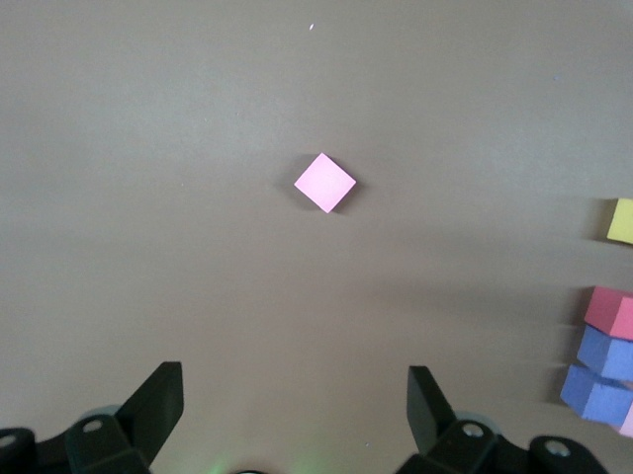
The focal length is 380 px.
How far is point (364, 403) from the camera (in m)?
0.66
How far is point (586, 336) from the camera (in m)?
0.61
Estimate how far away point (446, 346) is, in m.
0.63
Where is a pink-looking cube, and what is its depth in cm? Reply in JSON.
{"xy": [323, 182], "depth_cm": 53.3}
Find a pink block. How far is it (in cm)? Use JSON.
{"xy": [609, 311], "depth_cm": 56.3}
